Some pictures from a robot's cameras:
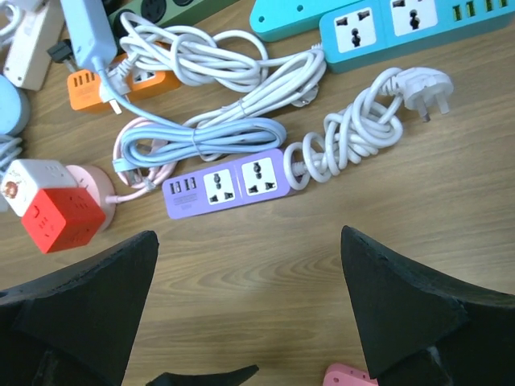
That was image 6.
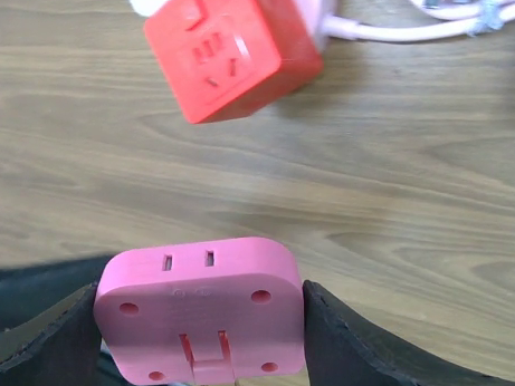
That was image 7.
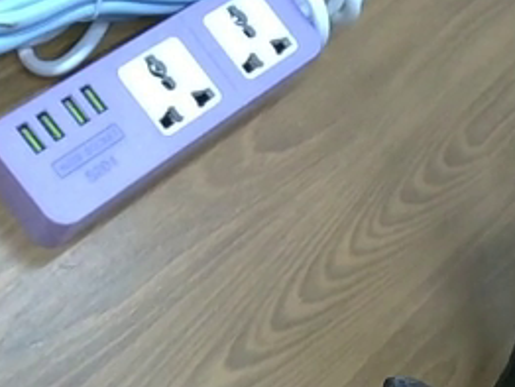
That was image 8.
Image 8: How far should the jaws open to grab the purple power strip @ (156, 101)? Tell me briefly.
That'd be about 2.0 inches.
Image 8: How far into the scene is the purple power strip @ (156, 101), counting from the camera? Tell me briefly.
The camera is 12.3 inches from the purple power strip @ (156, 101).
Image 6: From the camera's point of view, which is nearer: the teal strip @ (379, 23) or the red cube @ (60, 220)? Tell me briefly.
Looks like the teal strip.
